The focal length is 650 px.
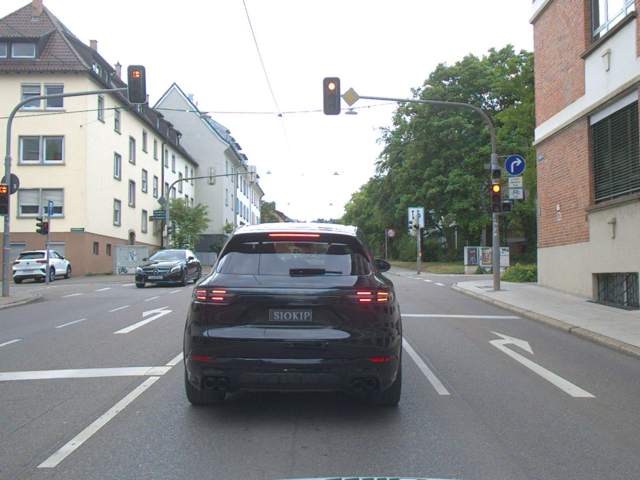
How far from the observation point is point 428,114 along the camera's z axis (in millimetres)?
42890

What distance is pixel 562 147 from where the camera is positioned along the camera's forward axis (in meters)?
17.8

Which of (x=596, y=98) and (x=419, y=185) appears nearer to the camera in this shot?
(x=596, y=98)

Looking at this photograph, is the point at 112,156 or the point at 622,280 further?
the point at 112,156

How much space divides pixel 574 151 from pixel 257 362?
46.2 feet

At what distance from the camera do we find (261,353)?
538cm

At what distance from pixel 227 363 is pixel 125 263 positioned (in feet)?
113

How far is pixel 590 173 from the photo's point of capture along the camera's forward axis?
15950 mm

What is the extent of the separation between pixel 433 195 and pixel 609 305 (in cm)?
2734

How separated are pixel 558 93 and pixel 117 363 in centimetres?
1453

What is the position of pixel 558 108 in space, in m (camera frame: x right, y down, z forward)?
(6.72, -3.52, 18.10)

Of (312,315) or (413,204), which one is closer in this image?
(312,315)

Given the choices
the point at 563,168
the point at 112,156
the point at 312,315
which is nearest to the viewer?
the point at 312,315

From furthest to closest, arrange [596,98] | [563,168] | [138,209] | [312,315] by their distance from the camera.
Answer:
[138,209], [563,168], [596,98], [312,315]

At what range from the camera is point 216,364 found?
17.3 ft

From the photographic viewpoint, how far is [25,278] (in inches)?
1282

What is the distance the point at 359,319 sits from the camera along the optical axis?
17.6 feet

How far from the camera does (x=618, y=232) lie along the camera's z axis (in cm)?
1439

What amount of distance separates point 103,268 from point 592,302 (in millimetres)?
31784

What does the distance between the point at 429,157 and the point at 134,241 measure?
2166 cm

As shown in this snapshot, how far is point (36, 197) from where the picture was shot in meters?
37.5

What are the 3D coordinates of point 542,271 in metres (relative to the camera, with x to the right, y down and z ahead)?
(6.74, 0.91, 19.51)

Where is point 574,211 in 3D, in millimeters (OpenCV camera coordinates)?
(6739, -729, 17019)
